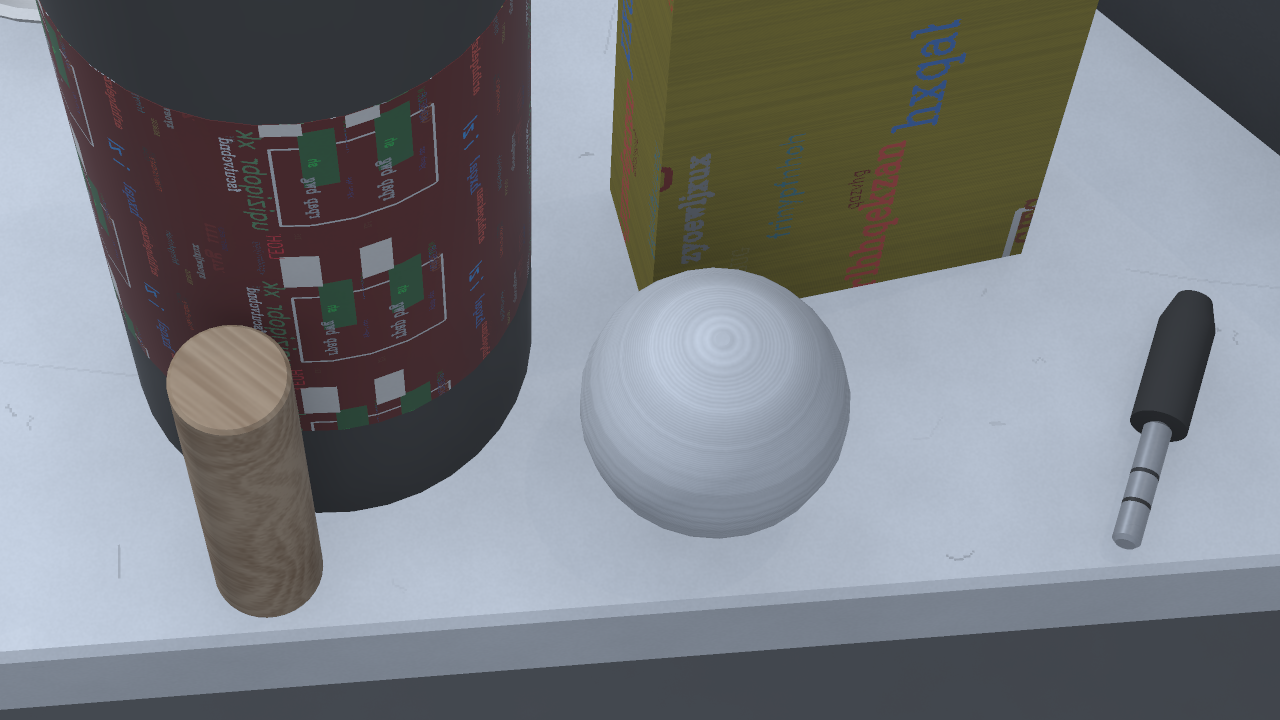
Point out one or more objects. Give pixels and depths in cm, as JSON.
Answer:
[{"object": "cylinder", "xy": [247, 468], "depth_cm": 52.8}, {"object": "ball", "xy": [715, 403], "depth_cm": 56.0}]

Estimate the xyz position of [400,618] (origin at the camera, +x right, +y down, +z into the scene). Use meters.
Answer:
(-0.051, 0.055, 0.594)

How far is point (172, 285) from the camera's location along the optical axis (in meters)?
0.529

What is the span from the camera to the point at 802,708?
58.60 inches

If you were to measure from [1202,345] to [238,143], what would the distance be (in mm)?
243

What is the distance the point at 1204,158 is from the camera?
25.77 inches

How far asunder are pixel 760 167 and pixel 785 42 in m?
0.045

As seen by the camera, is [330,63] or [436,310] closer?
[330,63]

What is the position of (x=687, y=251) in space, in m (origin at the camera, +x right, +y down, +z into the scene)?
(0.010, -0.023, 0.600)

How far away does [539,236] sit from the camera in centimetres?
63.9

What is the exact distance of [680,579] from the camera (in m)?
0.600

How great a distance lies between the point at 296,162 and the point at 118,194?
49 mm

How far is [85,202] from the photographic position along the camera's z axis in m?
0.639

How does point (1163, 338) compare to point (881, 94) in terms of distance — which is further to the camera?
point (1163, 338)

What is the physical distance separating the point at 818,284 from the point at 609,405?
0.259 ft

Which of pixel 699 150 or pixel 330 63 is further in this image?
pixel 699 150

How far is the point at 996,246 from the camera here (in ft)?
2.079

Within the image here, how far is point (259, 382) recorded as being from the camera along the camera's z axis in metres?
0.520
